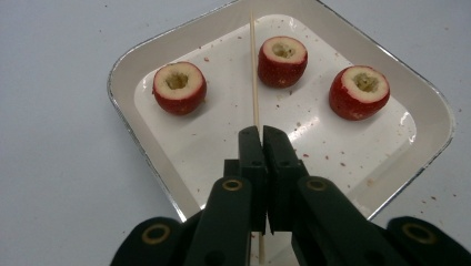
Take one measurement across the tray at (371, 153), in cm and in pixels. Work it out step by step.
Physical size ≈ 17.6 cm
Edges: (118, 111), (448, 107)
Size in the image = √((448 − 118)² + (111 − 107)²) = 330 px
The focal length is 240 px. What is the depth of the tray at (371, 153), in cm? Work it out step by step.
Distance = focal length × physical size / size in the image = 240 × 17.6 / 330 = 12.8 cm
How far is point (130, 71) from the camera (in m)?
0.145
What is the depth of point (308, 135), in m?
0.137
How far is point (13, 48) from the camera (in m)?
0.167
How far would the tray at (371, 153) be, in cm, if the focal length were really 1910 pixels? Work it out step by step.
Distance = focal length × physical size / size in the image = 1910 × 17.6 / 330 = 101.9 cm
